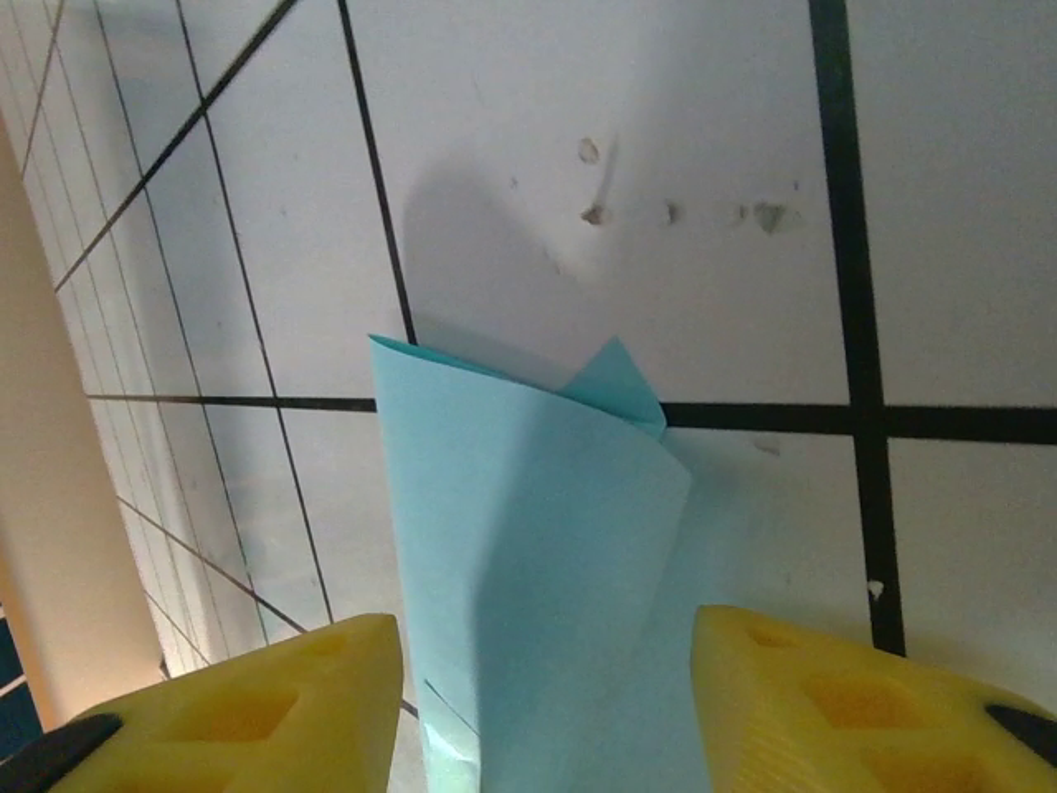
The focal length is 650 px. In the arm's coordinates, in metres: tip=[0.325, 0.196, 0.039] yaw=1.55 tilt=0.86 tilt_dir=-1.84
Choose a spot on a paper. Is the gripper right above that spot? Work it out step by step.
Paper: at (537, 499)
Going straight down, the gripper lands at: (660, 577)
Error right in the image ~ -0.028 m
Error up in the image ~ 0.006 m
Image right, in the arm's axes = (cos(yaw), sin(yaw)) = (cos(1.55), sin(1.55)) = (0.021, 1.000)
Image up, in the arm's axes = (-sin(yaw), cos(yaw)) = (-1.000, 0.021)
Move = error right * image right + error up * image up = -0.028 * (0.021, 1.000) + 0.006 * (-1.000, 0.021) = (-0.007, -0.028) m
Goal = tip + move = (0.325, 0.196) + (-0.007, -0.028) = (0.318, 0.168) m
Length of the move = sqrt((-0.007)**2 + (-0.028)**2) = 0.029 m
Lined up (within 0.02 m)? 0.029 >= 0.02, so no
